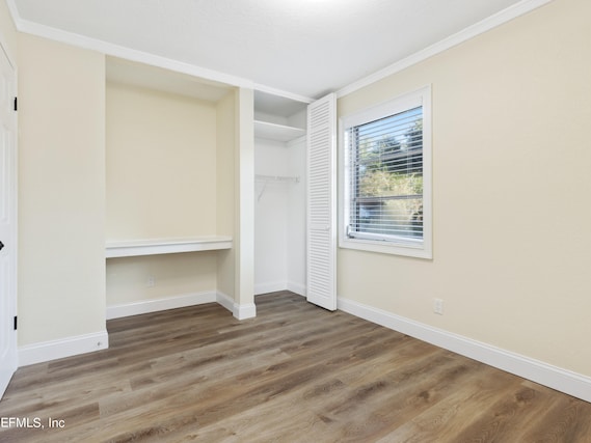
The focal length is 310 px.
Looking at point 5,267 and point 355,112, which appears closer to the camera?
point 5,267

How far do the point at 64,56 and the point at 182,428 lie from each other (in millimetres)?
2804

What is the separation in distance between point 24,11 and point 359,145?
306 cm

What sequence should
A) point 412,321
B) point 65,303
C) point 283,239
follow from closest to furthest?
1. point 65,303
2. point 412,321
3. point 283,239

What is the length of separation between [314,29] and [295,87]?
112 centimetres

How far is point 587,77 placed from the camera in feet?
6.43

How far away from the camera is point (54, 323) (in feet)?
7.63

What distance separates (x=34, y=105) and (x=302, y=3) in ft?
6.93

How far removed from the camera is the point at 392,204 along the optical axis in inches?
124

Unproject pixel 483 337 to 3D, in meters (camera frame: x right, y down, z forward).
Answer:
(1.45, 0.90, 2.45)

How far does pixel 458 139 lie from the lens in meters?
2.58

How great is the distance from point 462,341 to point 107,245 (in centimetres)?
314

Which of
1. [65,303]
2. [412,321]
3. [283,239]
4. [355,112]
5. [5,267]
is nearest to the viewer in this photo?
[5,267]

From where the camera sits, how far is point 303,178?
4251 millimetres

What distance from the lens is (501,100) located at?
233 cm

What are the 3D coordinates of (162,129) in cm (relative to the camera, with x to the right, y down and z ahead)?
(-154, -107, 351)

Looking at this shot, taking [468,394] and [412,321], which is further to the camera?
[412,321]

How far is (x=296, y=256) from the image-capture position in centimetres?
436

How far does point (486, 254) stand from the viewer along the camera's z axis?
2421 mm

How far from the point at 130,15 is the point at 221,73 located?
3.37ft

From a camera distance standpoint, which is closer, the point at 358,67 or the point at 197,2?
the point at 197,2

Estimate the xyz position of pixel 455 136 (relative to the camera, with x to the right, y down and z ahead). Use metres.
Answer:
(1.31, -0.70, 2.60)

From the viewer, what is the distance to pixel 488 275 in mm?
2413
